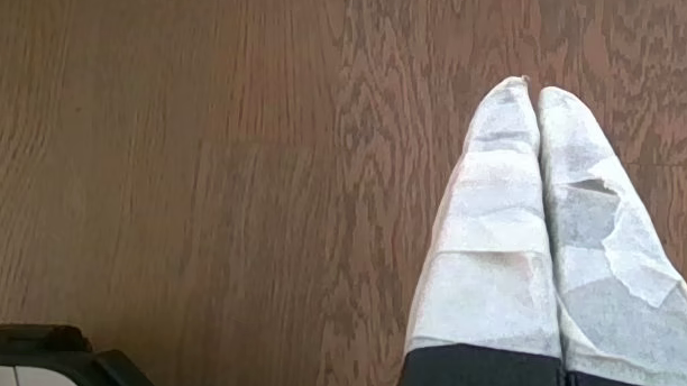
The distance from the camera to the floor at 80,135 is 76.2cm.
Along the camera's viewing axis, the surface at 394,217 is 71.0cm out.
A straight line from the floor at 80,135 to the surface at 529,63 would be 45.3cm long.
Measured from the camera, the surface at 524,55 is 71.1cm away.
